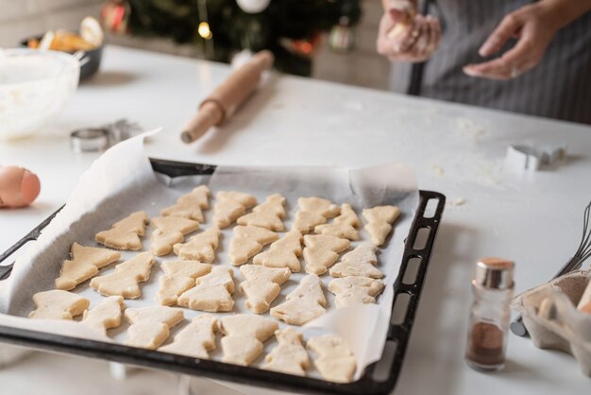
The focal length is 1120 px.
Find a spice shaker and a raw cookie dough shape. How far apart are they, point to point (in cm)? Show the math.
Spice shaker: at (490, 314), depth ≈ 106.5 cm
Raw cookie dough shape: at (83, 265), depth ≈ 125.2 cm
Offset in the image plane ≈ 42.5 cm
Depth offset = 125.2 - 106.5 = 18.7 cm
Straight-line distance = √(offset in the image plane² + depth offset²) = √(42.5² + 18.7²) = 46.4 cm
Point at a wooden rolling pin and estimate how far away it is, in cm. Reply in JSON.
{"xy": [227, 96], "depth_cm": 172.9}
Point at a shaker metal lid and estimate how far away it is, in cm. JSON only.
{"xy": [494, 273], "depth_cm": 103.4}
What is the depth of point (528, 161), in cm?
155.1
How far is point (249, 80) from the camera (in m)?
1.831
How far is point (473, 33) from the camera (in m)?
1.923
